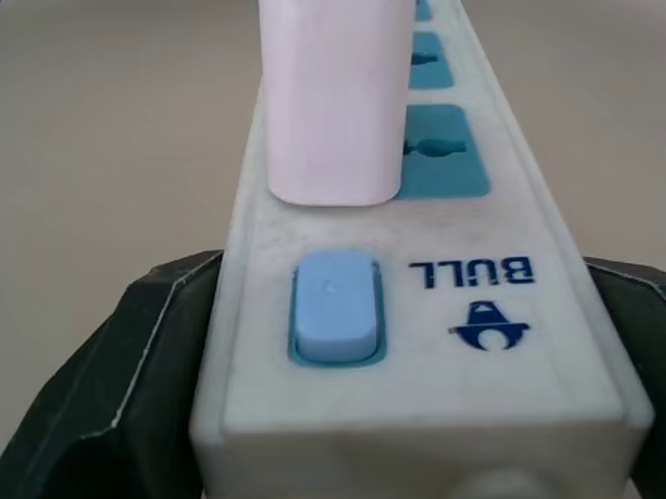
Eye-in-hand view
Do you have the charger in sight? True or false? true
